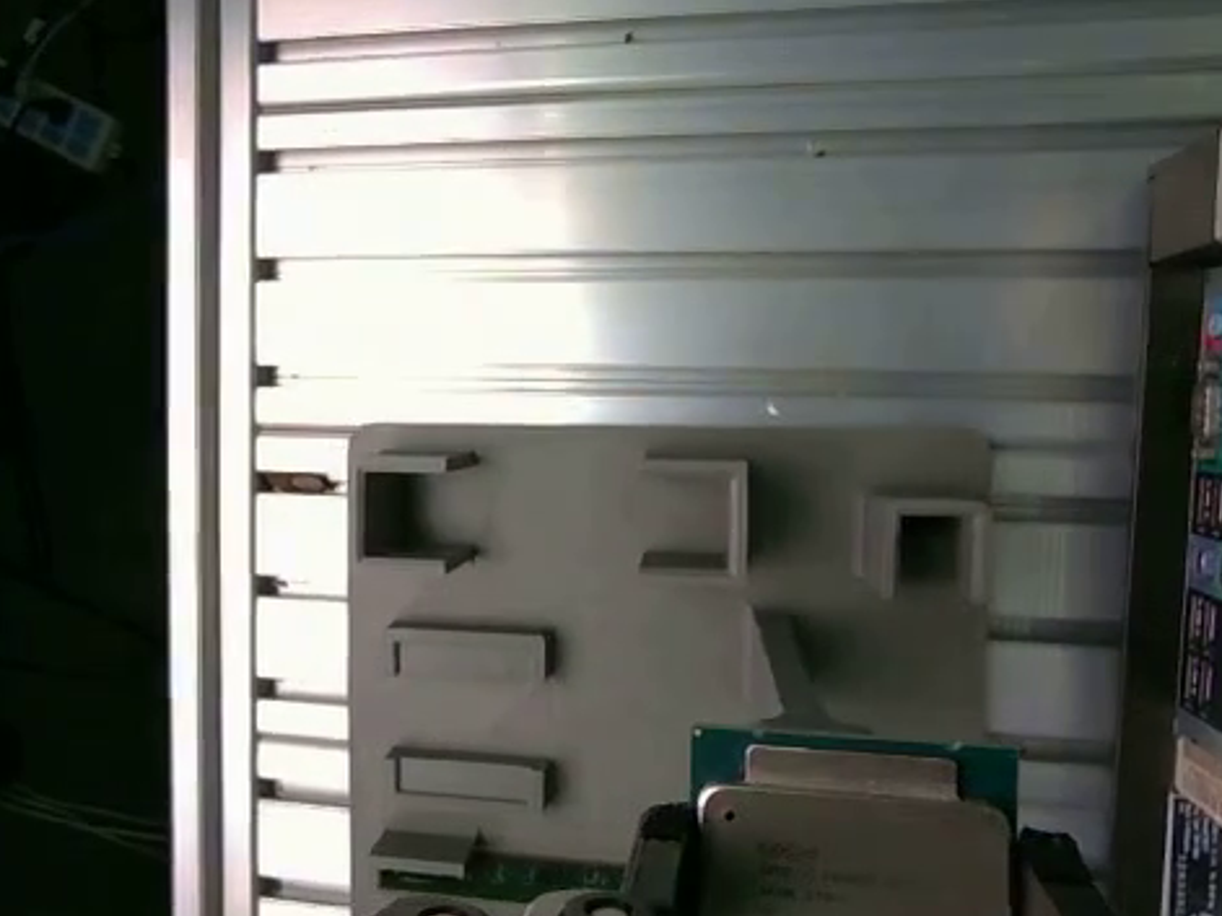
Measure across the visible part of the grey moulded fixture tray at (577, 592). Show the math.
Physical span ~ 21.7 cm
Edges: (351, 670), (984, 670)
Span in the image = 984 - 351 = 633 px
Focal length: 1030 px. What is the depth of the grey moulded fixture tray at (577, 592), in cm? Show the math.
Distance from the camera = focal length * physical span / span in the image = 1030 * 21.7 / 633 = 35.3 cm
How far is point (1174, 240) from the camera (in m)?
0.290
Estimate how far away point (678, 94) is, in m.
0.349
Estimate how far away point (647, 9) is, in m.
0.349
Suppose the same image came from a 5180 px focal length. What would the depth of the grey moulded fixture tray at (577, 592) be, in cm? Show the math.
Distance from the camera = focal length * physical span / span in the image = 5180 * 21.7 / 633 = 177.6 cm
